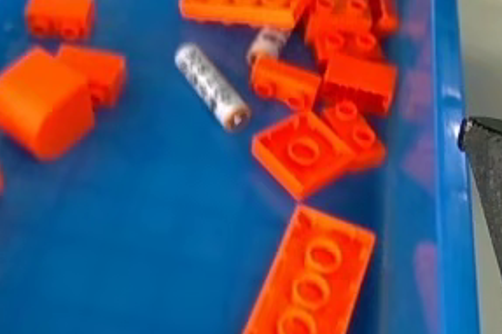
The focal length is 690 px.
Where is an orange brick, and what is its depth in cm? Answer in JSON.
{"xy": [294, 333], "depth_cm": 21.7}
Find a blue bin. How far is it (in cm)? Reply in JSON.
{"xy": [119, 263], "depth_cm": 24.8}
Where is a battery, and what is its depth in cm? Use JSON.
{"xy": [209, 83], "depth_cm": 29.3}
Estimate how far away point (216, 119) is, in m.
0.293
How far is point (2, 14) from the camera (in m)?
0.341
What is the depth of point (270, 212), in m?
0.259
